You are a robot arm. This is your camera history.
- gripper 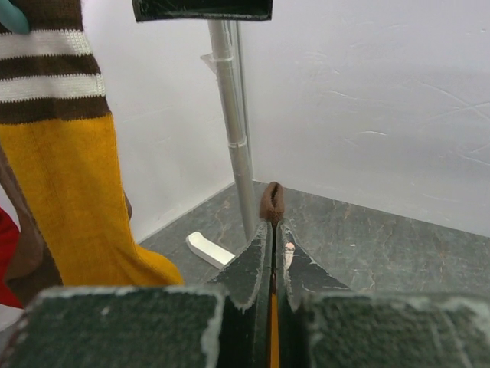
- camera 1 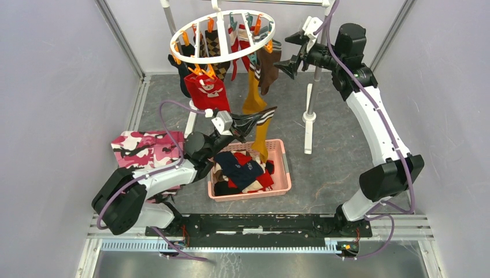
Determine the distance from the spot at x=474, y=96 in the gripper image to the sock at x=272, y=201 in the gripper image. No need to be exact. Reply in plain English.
The estimated distance from the sock at x=272, y=201 in the gripper image to the spot at x=474, y=96 in the gripper image is 588 mm.
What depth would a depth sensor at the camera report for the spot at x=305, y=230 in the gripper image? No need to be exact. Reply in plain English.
From where the picture was taken, the spot at x=305, y=230 in the gripper image is about 680 mm away.
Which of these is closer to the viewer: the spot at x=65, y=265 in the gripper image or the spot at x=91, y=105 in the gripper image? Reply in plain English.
For the spot at x=65, y=265 in the gripper image versus the spot at x=91, y=105 in the gripper image, closer to the camera is the spot at x=91, y=105 in the gripper image.
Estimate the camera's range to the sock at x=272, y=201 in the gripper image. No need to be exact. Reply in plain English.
From where the picture was taken, the sock at x=272, y=201 in the gripper image is about 162 mm away.
